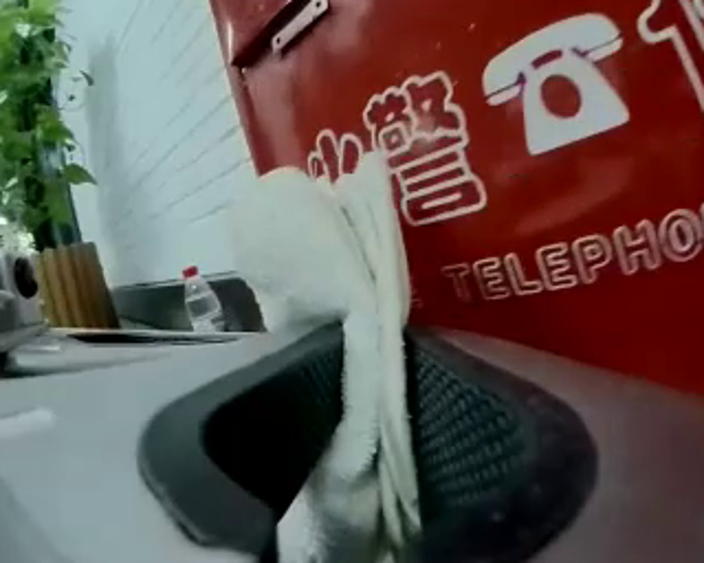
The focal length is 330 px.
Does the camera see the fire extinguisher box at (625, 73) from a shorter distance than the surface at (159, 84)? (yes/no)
yes
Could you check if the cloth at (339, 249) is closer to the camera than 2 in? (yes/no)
no
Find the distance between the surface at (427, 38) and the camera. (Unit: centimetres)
roughly 10.1 cm
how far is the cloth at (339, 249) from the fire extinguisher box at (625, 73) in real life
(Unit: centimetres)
roughly 10.7 cm
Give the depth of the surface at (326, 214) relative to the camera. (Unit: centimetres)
roughly 10.5 cm
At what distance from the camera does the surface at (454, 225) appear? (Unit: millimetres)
roughly 128 mm
